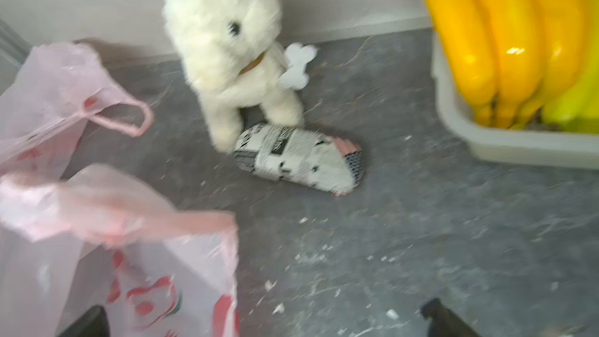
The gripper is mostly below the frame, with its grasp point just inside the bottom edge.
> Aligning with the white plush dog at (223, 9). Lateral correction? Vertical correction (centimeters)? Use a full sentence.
The in-plane displacement between the gripper axis and the white plush dog at (223, 9) amounts to 4.8 centimeters left and 4.5 centimeters up.
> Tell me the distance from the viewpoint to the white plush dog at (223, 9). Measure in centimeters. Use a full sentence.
The z-distance from the camera to the white plush dog at (223, 9) is 30.0 centimeters.
